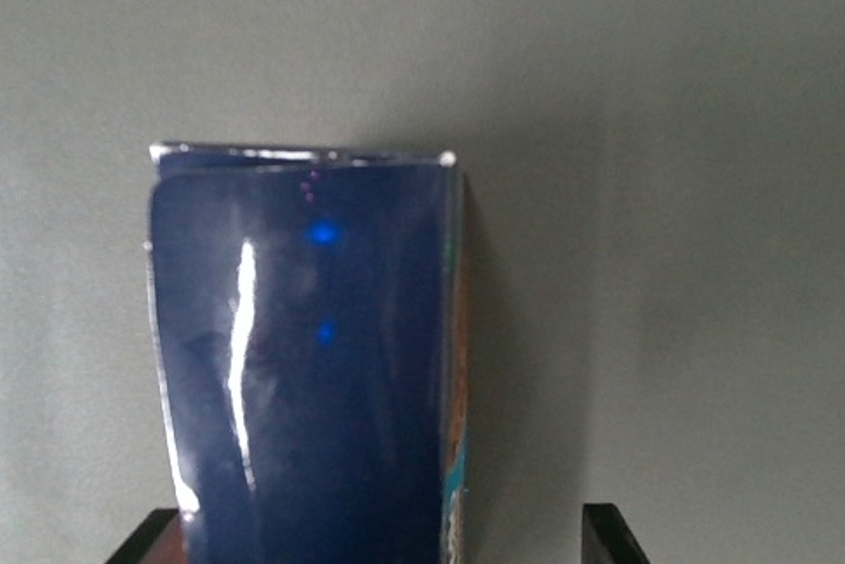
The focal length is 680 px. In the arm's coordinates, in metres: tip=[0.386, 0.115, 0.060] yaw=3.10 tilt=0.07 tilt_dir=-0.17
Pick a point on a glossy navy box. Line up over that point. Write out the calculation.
Glossy navy box: pixel (310, 420)
Going straight down, the gripper lands at: (403, 423)
Error right in the image ≈ 0.001 m
Error up in the image ≈ 0.045 m
Image right, in the arm's axes = (cos(yaw), sin(yaw)) = (cos(3.10), sin(3.10)) = (-0.999, 0.042)
Image up, in the arm's axes = (-sin(yaw), cos(yaw)) = (-0.042, -0.999)
Move = error right × image right + error up × image up = 0.001 × (-0.999, 0.042) + 0.045 × (-0.042, -0.999) = (-0.003, -0.045) m
Goal = tip + move = (0.386, 0.115) + (-0.003, -0.045) = (0.383, 0.070) m
Length of the move = √((-0.003)² + (-0.045)²) = 0.045 m
Lined up before the move (within 0.02 m)? 0.045 ≥ 0.02, so no
